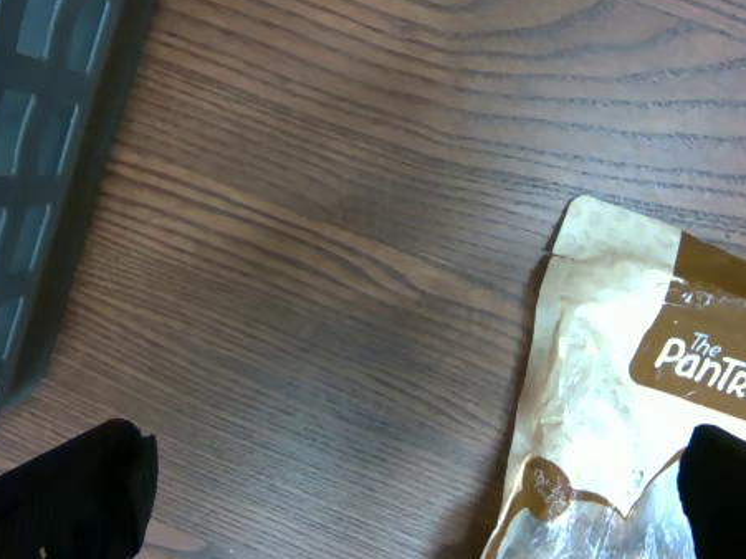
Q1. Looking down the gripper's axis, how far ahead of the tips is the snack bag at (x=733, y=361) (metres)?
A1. 0.094 m

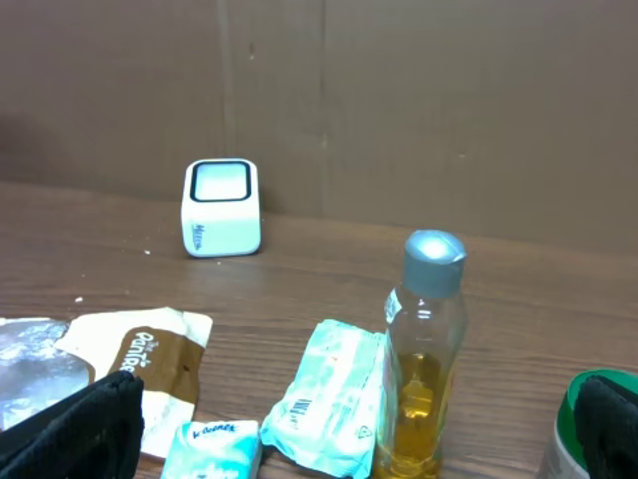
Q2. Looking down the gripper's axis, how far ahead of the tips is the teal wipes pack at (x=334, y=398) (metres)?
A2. 0.152 m

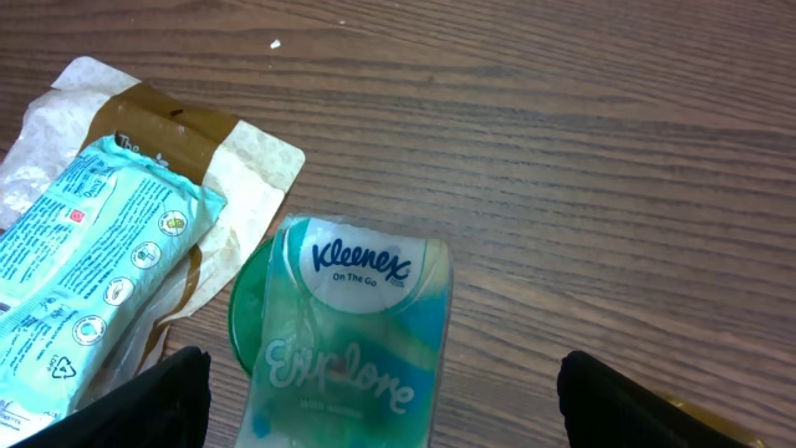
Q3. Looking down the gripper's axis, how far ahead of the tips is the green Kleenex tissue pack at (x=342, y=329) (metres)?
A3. 0.017 m

